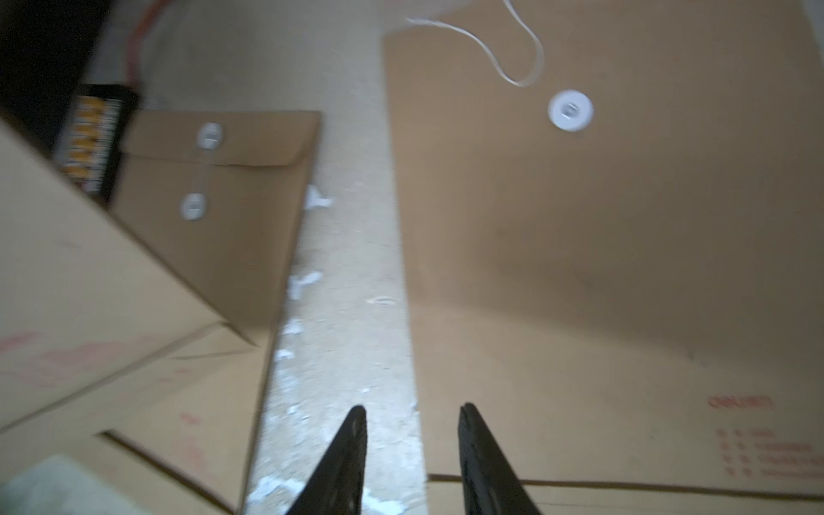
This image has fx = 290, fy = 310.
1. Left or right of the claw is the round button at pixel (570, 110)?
right
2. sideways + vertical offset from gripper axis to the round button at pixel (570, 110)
right by 10.1 centimeters; up by 8.3 centimeters
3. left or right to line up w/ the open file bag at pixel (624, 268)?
right
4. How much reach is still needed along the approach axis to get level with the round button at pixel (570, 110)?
14.2 centimeters
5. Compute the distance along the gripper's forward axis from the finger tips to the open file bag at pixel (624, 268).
8.5 centimeters
